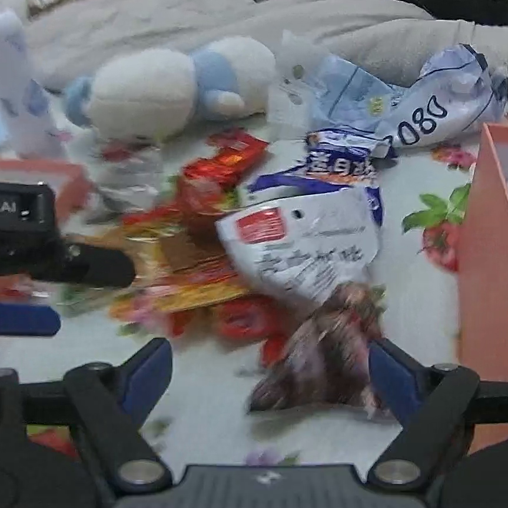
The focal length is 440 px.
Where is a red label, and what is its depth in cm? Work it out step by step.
Pixel: (258, 226)
Opposite edges: (238, 233), (283, 221)
Size in pixels = √((283 - 238)² + (233 - 221)²) = 47 px
Actual size ≈ 3.4 cm
Depth = focal length · actual size / size in pixels = 440 · 3.4 / 47 = 31.8 cm
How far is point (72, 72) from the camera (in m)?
0.639
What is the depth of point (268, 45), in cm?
53.1
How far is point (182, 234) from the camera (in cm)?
37.7
